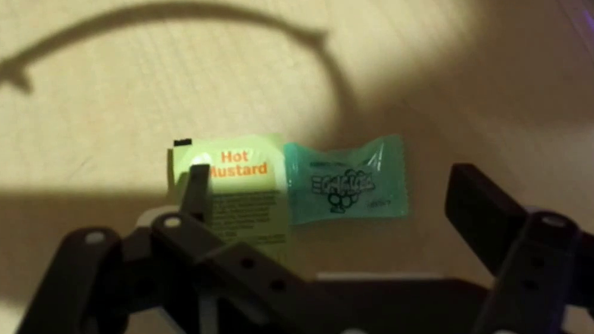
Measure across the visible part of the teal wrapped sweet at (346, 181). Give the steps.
True size ≈ 3.0 cm
Edges: (344, 150), (349, 218)
Size in pixels = sqrt((349 - 344)^2 + (218 - 150)^2) = 68 px
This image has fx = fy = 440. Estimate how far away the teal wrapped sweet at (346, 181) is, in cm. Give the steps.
Distance = focal length * true size / size in pixels = 440 * 3.0 / 68 = 19.4 cm
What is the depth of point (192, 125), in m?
0.206
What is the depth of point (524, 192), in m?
0.205
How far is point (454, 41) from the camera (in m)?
0.222
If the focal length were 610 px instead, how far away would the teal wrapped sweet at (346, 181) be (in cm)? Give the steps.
Distance = focal length * true size / size in pixels = 610 * 3.0 / 68 = 26.9 cm
